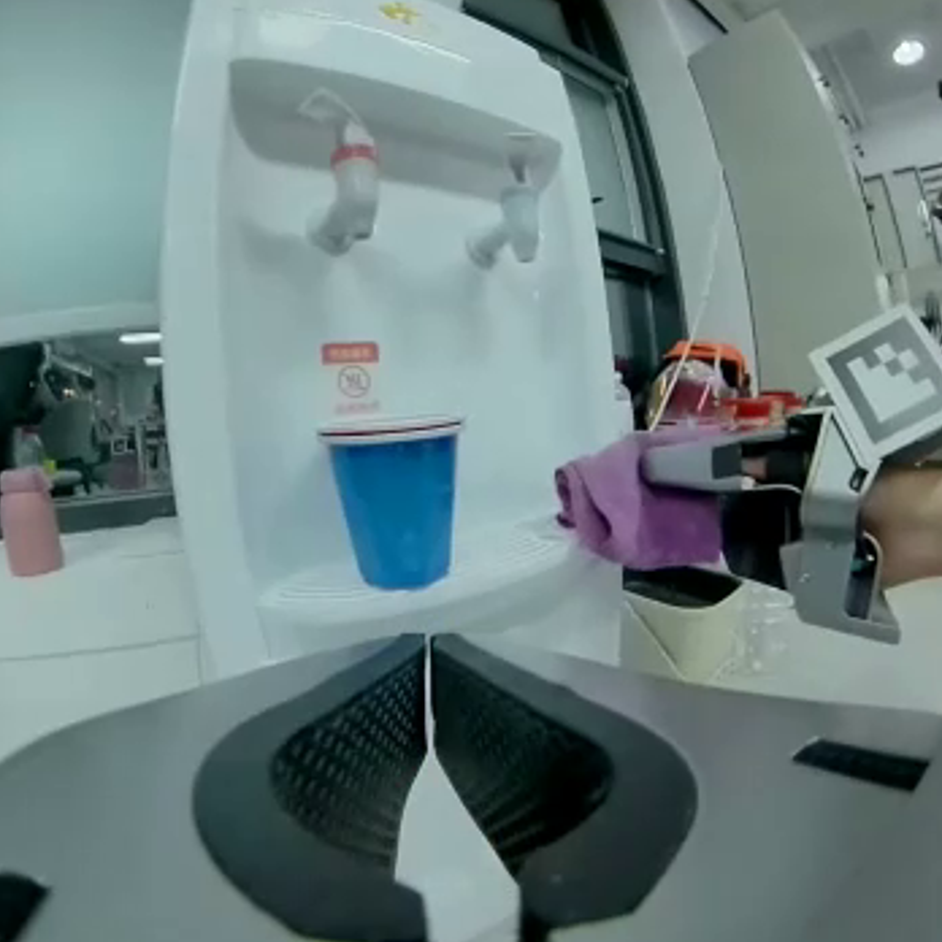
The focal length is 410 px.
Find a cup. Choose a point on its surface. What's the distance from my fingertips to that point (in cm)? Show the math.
Where the fingertips would meet: pixel (446, 625), depth ≈ 11.0 cm
Cup: pixel (393, 507), depth ≈ 17.9 cm
Ahead = object depth - fingertip depth = 17.9 - 11.0 = 6.9 cm
Right of the fingertips ≈ -1.9 cm
Down from the fingertips ≈ -2.3 cm
Straight-line distance = √(ahead² + right² + down²) = √(6.9² + (-1.9)² + (-2.3)²) = 7.5 cm
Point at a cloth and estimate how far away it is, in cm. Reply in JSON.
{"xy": [634, 502], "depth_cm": 25.7}
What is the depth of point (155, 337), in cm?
77.7
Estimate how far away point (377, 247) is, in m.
0.239
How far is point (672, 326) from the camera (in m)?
1.327
